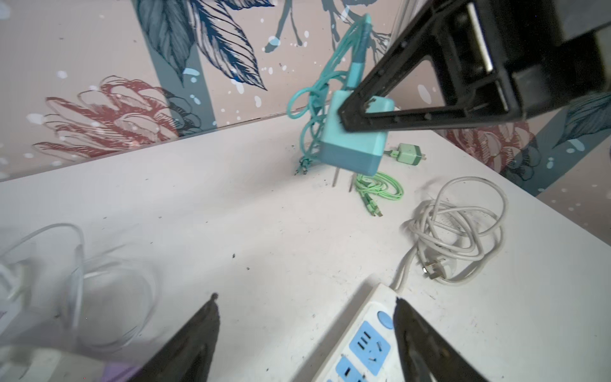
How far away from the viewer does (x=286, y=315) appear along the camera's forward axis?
0.861ft

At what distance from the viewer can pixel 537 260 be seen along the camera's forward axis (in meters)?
0.36

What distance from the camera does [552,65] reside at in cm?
7.9

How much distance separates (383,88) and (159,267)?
323 mm

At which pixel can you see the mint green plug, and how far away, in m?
(408, 153), 0.469 m

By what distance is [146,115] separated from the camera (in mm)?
436

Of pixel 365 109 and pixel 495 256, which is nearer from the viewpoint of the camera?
pixel 365 109

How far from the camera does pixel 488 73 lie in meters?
0.09

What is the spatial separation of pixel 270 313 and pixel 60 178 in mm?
408

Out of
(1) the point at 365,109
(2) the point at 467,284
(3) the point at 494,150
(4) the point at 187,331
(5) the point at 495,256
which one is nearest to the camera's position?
(4) the point at 187,331

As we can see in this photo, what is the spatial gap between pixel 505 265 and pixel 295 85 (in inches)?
22.41

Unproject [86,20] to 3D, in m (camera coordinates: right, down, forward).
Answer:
(-0.330, -0.236, 0.324)

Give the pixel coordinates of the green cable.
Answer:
[380, 190]

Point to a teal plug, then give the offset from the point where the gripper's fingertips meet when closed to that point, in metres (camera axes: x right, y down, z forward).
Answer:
(355, 145), offset (0.032, -0.074, 0.040)

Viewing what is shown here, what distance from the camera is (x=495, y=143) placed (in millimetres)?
549

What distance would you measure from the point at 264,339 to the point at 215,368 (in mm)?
54

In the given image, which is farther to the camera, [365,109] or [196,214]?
[196,214]

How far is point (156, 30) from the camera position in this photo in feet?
1.23

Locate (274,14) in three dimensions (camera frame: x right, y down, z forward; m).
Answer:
(-0.064, -0.347, 0.461)

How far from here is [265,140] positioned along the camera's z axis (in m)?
0.49
